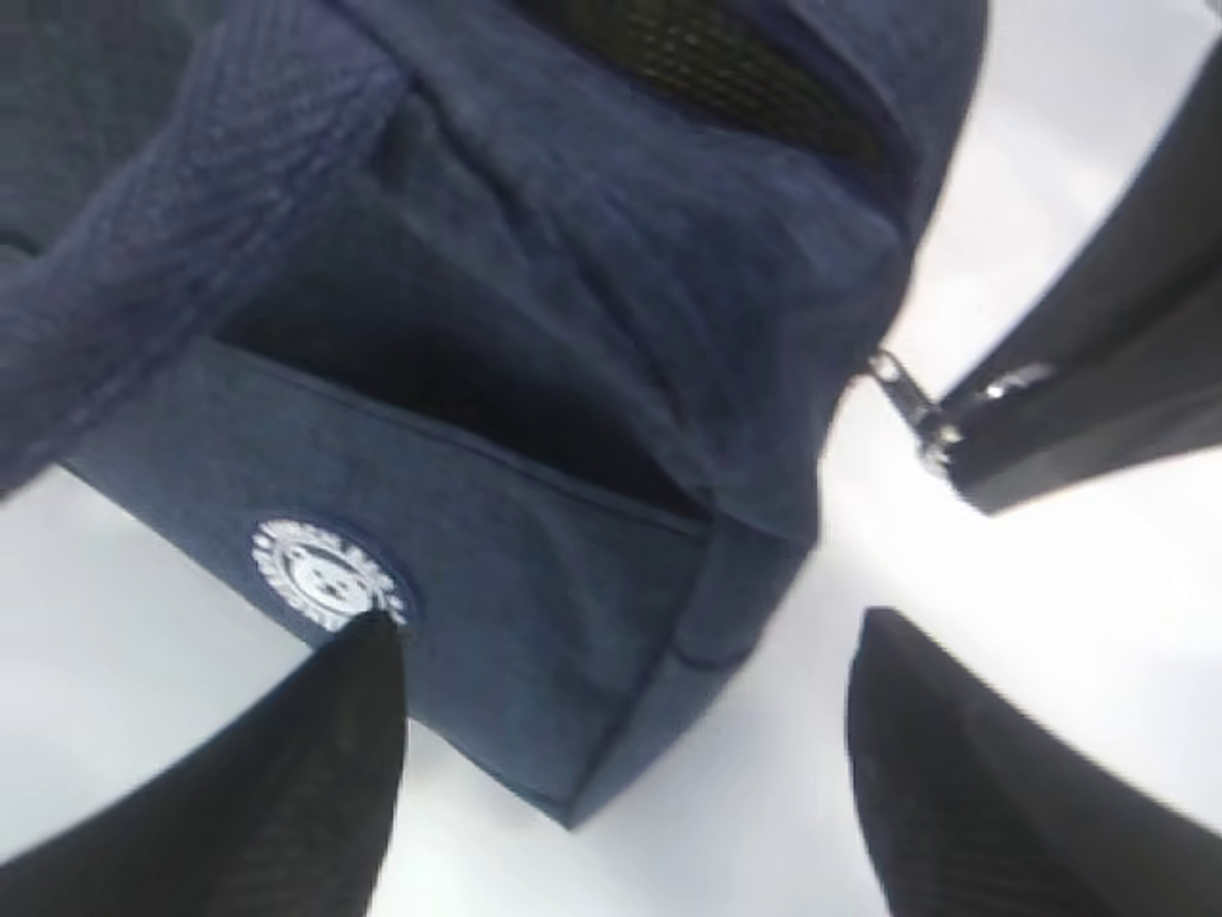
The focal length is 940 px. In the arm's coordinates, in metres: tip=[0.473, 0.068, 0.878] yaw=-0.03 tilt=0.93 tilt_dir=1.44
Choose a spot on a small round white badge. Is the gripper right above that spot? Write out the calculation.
Small round white badge: at (329, 570)
Where the gripper would land: (551, 829)
Offset right in the picture: about -0.050 m
Offset up in the picture: about 0.036 m
Picture right, in the arm's axes = (cos(yaw), sin(yaw)) = (cos(-0.03), sin(-0.03)) = (1.000, -0.030)
Picture up, in the arm's axes = (-sin(yaw), cos(yaw)) = (0.030, 1.000)
Move = offset right * picture right + offset up * picture up = -0.050 * (1.000, -0.030) + 0.036 * (0.030, 1.000) = (-0.049, 0.037) m
Goal = tip + move = (0.473, 0.068) + (-0.049, 0.037) = (0.424, 0.105) m
Distance to move = sqrt((-0.049)^2 + 0.037^2) = 0.061 m
Lined up (within 0.02 m)? 0.061 >= 0.02, so no
